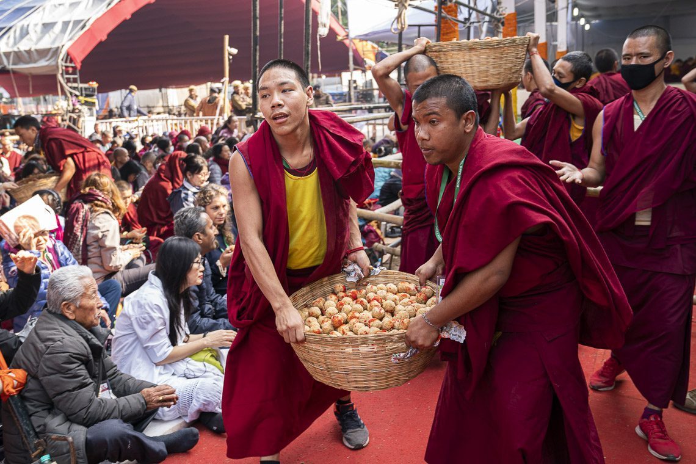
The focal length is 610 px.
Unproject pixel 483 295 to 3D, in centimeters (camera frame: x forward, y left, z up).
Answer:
(205, -46, -21)

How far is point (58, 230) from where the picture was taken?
472 centimetres

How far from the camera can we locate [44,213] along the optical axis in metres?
3.85

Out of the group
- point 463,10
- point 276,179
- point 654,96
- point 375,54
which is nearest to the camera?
point 276,179

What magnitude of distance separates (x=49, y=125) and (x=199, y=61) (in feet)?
55.8

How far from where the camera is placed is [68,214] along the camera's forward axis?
483 centimetres

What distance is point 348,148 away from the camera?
2.86 meters

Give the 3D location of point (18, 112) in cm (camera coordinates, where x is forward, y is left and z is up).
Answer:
(2052, 1111, 405)

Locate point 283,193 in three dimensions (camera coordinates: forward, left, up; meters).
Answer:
(2.63, 0.28, 0.16)

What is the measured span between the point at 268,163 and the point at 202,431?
1.69 meters

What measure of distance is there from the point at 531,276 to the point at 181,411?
7.23 ft

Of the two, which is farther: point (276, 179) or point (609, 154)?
point (609, 154)

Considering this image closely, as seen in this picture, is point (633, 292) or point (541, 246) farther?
point (633, 292)

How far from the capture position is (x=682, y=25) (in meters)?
16.2

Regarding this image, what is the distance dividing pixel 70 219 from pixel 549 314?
3.93 metres

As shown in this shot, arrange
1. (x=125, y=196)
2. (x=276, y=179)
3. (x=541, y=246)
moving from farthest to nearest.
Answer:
(x=125, y=196) > (x=276, y=179) > (x=541, y=246)

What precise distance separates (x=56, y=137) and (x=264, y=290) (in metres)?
4.81

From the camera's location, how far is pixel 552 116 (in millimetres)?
3953

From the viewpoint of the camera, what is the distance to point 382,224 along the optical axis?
25.2 ft

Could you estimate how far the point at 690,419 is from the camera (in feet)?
10.7

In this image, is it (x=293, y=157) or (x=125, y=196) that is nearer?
(x=293, y=157)

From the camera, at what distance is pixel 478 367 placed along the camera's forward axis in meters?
2.18

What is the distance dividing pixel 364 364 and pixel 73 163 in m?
5.22
